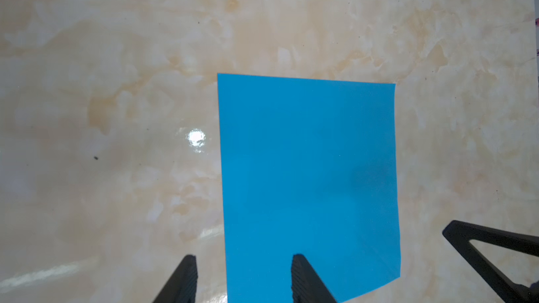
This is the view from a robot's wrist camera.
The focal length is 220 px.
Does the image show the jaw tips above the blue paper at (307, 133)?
no
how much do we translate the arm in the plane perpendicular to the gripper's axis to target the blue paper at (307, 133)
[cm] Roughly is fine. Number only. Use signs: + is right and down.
[5, -1]
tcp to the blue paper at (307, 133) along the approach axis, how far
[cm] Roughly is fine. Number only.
11
